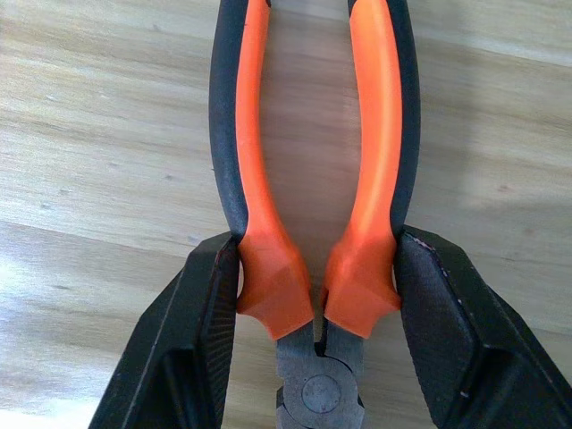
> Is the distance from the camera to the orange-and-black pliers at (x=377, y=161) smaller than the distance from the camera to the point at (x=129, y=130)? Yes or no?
yes
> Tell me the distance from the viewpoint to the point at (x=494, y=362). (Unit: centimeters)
5.9
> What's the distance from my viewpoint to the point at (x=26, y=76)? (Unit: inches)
4.2
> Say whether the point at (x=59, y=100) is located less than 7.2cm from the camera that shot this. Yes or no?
no
